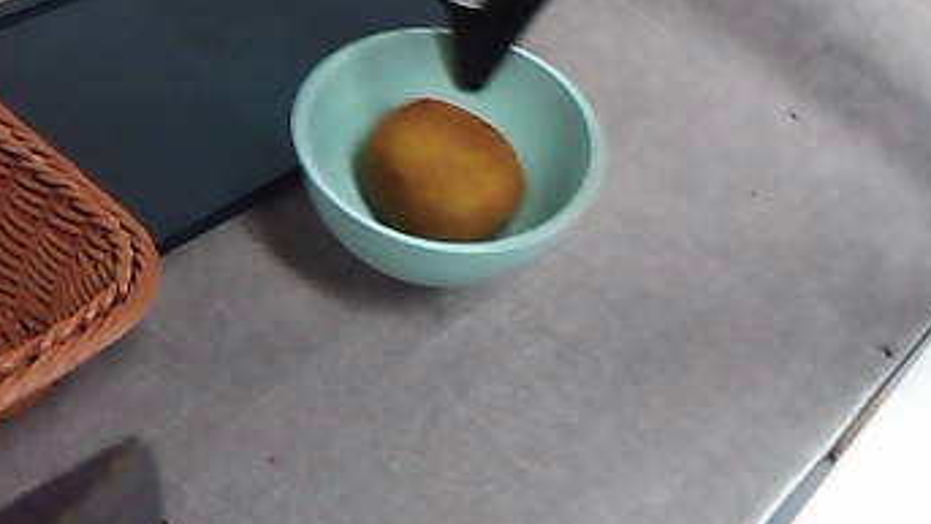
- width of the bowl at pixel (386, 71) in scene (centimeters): 12.8
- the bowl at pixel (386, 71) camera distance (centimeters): 54.9
